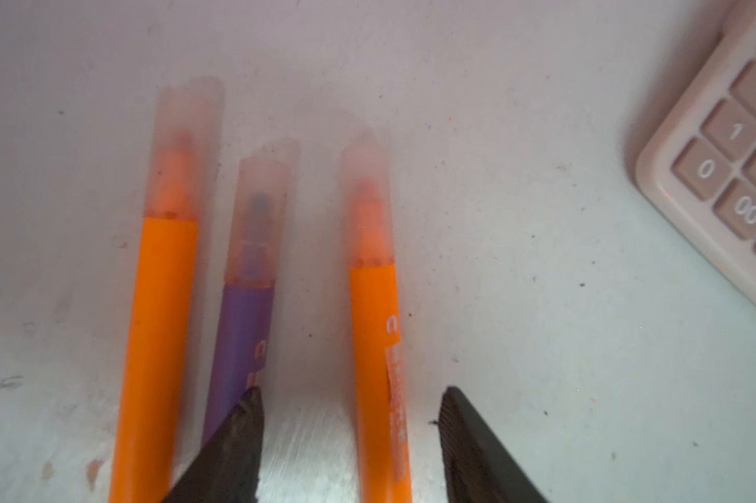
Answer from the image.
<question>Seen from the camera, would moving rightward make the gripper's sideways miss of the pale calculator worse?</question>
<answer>no</answer>
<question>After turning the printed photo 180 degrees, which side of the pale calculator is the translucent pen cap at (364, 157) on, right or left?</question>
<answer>right</answer>
